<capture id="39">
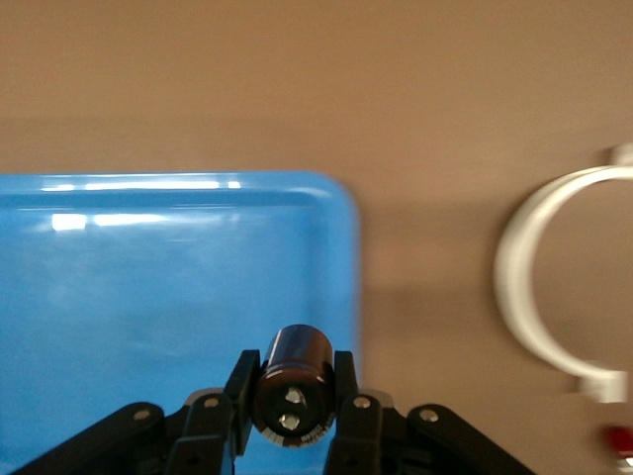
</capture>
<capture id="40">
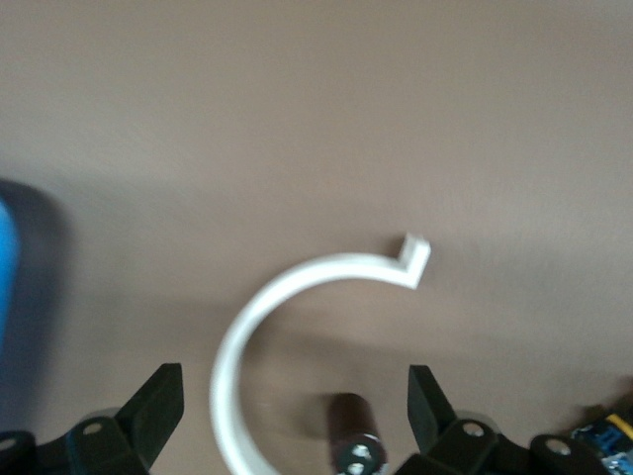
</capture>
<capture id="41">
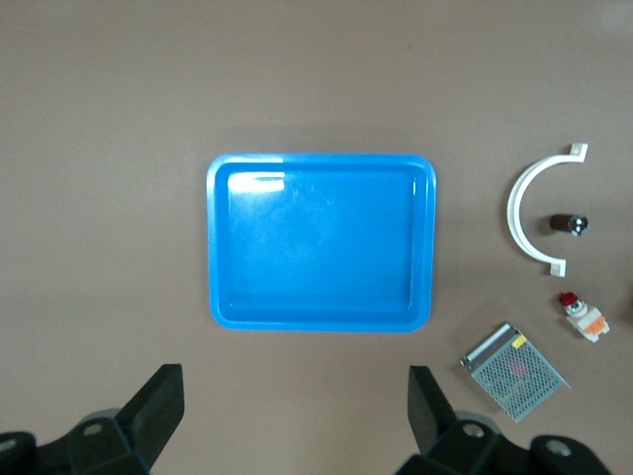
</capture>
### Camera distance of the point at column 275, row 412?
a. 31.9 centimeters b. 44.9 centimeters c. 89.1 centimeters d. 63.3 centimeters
d

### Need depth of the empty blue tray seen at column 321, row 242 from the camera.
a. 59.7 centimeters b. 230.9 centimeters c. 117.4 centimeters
a

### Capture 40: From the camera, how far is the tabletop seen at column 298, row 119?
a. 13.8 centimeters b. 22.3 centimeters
b

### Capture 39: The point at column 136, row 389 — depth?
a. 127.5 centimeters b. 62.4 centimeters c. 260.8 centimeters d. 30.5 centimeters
d

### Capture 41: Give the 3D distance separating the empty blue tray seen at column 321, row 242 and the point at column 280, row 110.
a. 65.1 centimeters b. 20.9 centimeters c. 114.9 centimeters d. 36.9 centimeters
b

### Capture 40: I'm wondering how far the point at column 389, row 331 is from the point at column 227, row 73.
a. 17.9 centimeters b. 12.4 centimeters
a

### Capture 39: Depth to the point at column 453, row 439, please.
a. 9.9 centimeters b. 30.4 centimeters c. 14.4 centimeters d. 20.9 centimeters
a

